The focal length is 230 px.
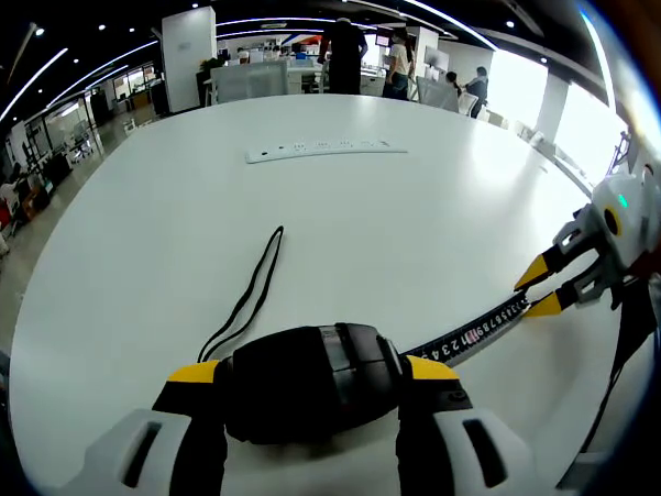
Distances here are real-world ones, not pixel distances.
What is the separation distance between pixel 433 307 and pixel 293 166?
0.26 meters

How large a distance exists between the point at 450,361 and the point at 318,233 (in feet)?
0.55

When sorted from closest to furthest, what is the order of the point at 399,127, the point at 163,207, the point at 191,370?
1. the point at 191,370
2. the point at 163,207
3. the point at 399,127

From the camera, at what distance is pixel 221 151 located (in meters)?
0.36

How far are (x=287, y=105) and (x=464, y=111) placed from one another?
3672 millimetres

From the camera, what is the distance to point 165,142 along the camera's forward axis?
416mm

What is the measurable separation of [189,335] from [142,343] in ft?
0.16

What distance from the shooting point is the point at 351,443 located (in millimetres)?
107

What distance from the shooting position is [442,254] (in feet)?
0.74

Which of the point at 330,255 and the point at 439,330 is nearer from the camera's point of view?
the point at 439,330

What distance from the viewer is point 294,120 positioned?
1.612 ft

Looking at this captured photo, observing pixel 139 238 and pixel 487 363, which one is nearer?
pixel 487 363

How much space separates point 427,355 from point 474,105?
4.28 meters

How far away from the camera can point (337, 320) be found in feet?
0.55

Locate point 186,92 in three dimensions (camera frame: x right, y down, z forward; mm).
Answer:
(-2939, -3300, 3341)

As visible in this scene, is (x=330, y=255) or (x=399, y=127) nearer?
(x=330, y=255)

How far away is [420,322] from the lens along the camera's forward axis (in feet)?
0.56

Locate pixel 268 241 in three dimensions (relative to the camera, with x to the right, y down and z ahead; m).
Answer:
(-0.056, -0.006, 0.207)

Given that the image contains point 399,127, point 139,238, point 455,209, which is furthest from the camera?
point 399,127

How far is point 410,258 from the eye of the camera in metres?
0.22

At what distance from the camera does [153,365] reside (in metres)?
0.12

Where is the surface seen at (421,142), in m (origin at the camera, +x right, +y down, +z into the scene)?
(0.210, -0.243, 0.466)

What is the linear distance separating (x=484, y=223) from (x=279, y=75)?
147.7 cm
